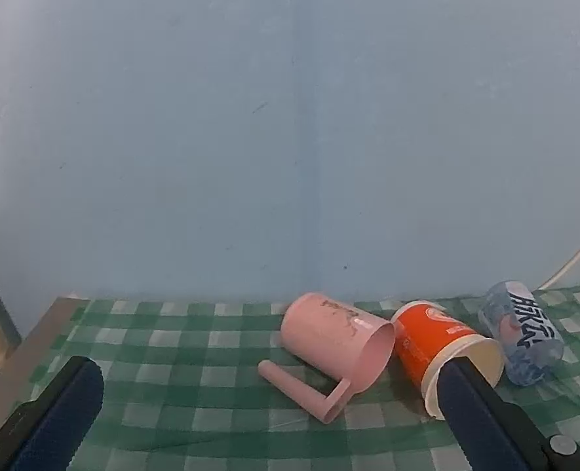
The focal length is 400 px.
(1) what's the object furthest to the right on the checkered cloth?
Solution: a clear plastic bottle with a label
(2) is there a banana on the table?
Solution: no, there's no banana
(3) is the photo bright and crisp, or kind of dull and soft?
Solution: it's kind of dull and soft, with muted colours and not much fine detail.
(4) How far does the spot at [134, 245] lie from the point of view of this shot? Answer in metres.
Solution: 0.481m.
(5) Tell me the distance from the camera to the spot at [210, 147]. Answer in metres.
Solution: 0.429m.
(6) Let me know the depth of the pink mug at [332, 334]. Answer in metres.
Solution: 0.357m.
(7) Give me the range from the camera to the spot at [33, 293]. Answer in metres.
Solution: 0.520m.
